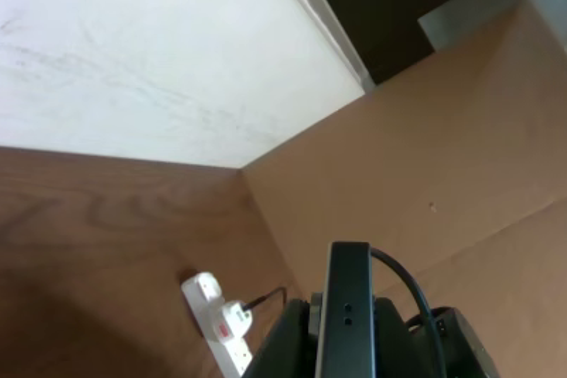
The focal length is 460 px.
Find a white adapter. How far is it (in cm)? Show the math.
Pixel: (222, 317)
Edge pixels: (204, 336), (251, 313)
Size in the image = sqrt((251 - 204)^2 + (336 - 313)^2) = 52 px
Actual size ≈ 7.1 cm
Depth = focal length * actual size / size in the image = 460 * 7.1 / 52 = 62.8 cm
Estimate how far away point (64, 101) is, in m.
0.483
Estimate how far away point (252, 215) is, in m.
1.056
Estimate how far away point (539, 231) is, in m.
0.947
